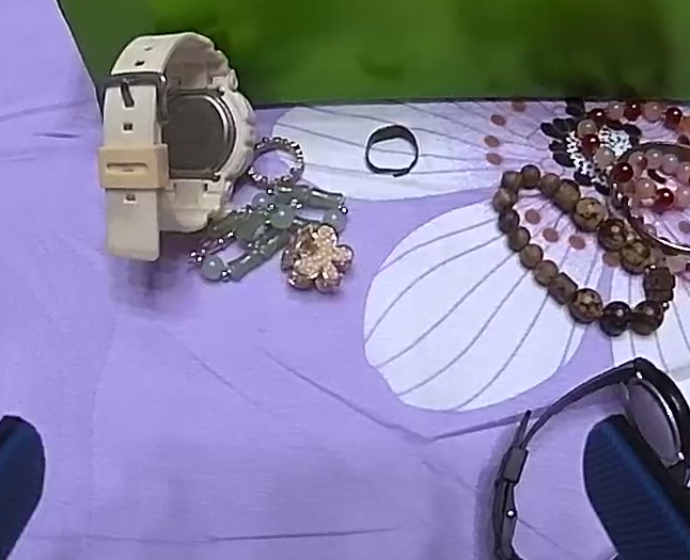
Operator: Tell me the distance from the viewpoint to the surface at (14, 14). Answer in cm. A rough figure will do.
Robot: 29
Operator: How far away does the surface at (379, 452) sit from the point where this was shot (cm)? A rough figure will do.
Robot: 20
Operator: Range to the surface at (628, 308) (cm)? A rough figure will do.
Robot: 21
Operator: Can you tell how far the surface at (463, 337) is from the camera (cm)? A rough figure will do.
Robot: 22
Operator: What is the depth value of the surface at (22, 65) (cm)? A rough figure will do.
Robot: 27
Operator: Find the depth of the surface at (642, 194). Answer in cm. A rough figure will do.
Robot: 23
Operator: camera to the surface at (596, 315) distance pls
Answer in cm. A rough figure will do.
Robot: 21
